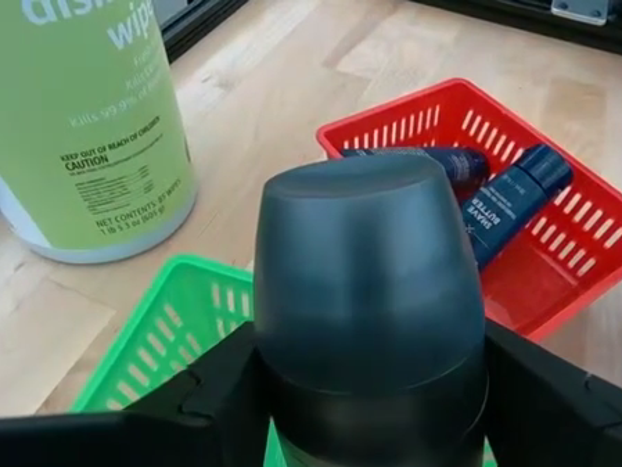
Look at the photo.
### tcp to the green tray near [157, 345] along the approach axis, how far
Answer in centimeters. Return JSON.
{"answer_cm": 6.8}

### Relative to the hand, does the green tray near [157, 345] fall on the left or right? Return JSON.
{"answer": "left"}

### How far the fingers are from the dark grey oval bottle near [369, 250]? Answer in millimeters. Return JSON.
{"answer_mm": 42}

